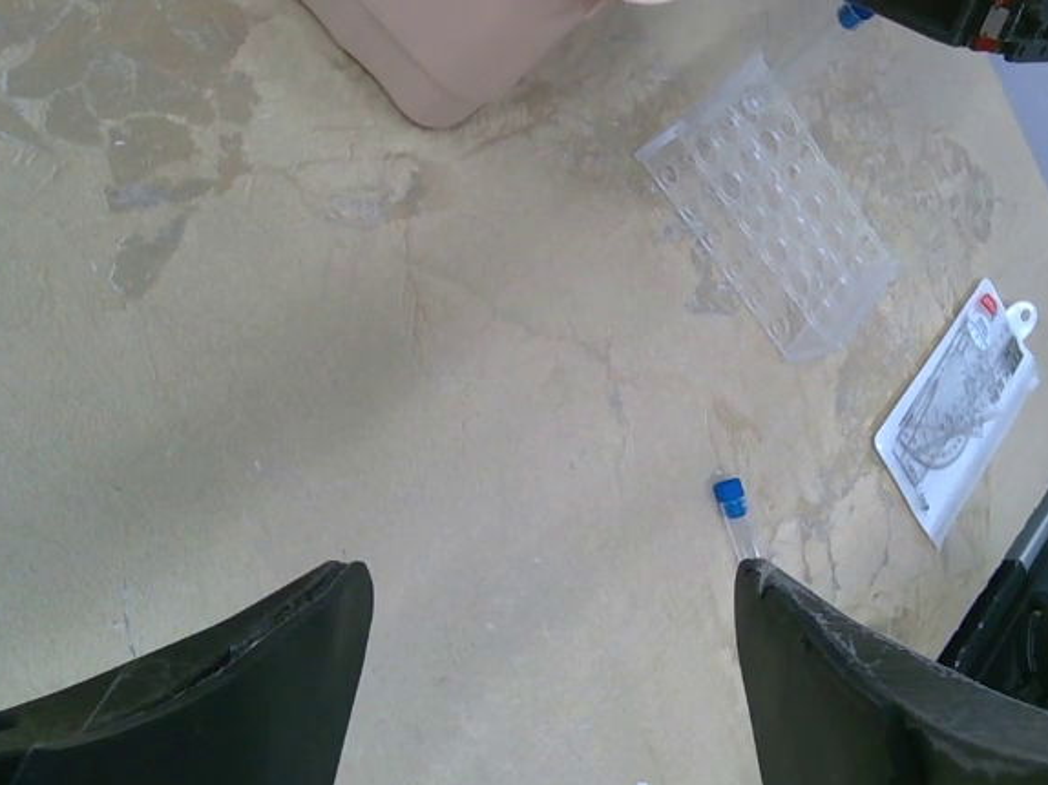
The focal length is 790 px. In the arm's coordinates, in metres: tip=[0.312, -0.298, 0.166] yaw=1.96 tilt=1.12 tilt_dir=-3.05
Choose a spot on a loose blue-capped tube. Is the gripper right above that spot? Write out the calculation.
Loose blue-capped tube: pixel (733, 512)
Going straight down, the gripper lands at: (343, 591)
Offset right in the image ≈ 0.176 m
Offset up in the image ≈ 0.039 m
Image right, in the arm's axes = (cos(yaw), sin(yaw)) = (cos(1.96), sin(1.96)) = (-0.379, 0.925)
Image up, in the arm's axes = (-sin(yaw), cos(yaw)) = (-0.925, -0.379)
Move = offset right * image right + offset up * image up = 0.176 * (-0.379, 0.925) + 0.039 * (-0.925, -0.379) = (-0.103, 0.148) m
New position = tip + move = (0.312, -0.298) + (-0.103, 0.148) = (0.209, -0.150) m
Distance to move = sqrt((-0.103)^2 + 0.148^2) = 0.180 m
Lined up (within 0.02 m)? 0.180 >= 0.02, so no
